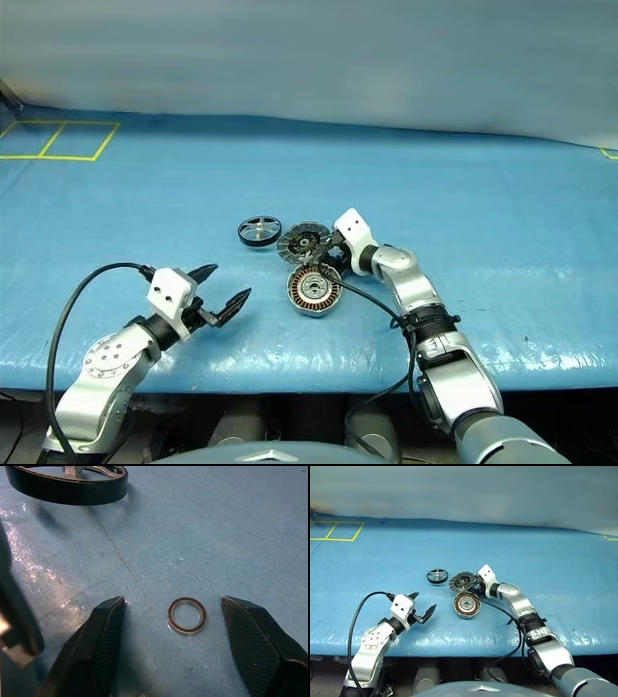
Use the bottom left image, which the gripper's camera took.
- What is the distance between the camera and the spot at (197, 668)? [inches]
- Estimated at 3.5 inches.
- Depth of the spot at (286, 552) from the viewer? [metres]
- Depth: 0.142 metres.
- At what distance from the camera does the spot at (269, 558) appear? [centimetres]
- Approximately 13.7 centimetres.
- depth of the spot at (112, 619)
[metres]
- Roughly 0.079 metres.
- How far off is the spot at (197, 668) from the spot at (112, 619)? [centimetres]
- roughly 4.6 centimetres
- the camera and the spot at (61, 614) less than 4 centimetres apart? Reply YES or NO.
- NO.
